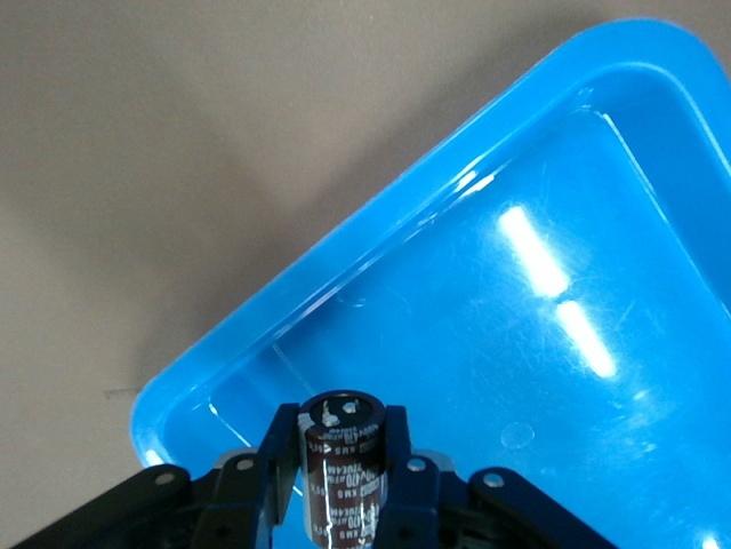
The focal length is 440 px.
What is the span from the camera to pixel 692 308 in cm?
19.3

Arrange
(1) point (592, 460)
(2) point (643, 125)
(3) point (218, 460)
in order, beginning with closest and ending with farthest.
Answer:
(3) point (218, 460)
(2) point (643, 125)
(1) point (592, 460)

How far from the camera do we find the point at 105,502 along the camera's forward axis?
0.10 m

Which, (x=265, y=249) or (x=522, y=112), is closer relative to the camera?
(x=522, y=112)

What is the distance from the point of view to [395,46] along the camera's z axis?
16.7cm

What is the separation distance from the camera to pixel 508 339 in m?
0.20

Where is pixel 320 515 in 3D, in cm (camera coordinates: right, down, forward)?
(-1.6, 7.8, 14.5)

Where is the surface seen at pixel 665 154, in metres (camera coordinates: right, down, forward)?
(0.110, -0.046, 0.163)

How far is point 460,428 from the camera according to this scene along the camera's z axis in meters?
0.21

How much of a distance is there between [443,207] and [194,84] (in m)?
0.11

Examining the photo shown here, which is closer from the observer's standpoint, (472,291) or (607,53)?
(607,53)

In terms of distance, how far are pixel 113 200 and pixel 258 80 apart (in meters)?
0.08

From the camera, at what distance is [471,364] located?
203mm

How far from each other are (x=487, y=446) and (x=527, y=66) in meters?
0.17

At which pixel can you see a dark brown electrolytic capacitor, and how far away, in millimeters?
(342, 469), 137 millimeters

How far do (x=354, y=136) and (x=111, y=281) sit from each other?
127 mm

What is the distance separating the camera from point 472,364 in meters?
0.20

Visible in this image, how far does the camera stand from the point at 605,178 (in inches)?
6.95
